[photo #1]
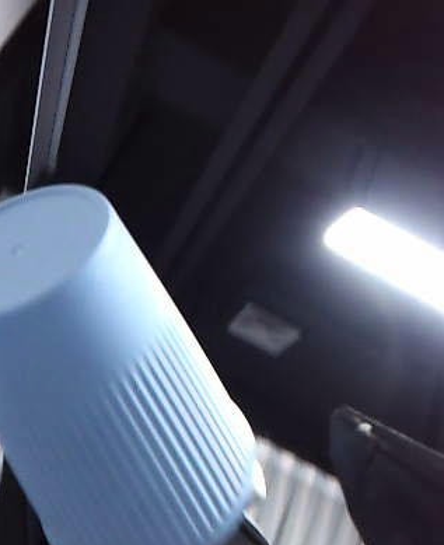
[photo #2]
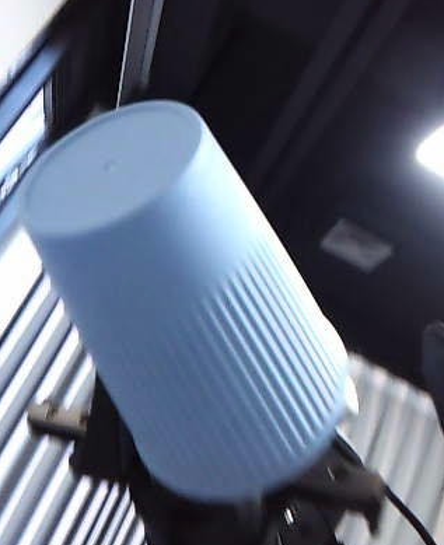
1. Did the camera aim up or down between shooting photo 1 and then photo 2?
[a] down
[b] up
[a]
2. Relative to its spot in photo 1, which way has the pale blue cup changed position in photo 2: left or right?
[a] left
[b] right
[b]
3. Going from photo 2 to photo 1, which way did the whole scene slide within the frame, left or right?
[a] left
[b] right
[a]
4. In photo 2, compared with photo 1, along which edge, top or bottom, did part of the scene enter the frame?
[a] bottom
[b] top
[a]
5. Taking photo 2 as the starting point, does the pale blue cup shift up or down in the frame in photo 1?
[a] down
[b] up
[a]
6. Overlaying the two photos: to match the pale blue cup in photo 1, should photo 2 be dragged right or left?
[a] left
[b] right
[a]
